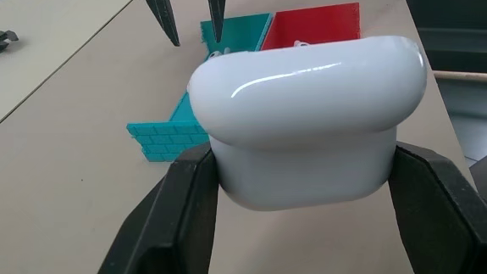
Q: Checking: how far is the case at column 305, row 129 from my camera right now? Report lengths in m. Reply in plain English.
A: Around 0.070 m.
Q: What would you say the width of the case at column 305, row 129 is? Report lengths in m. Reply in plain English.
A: Approximately 0.044 m.
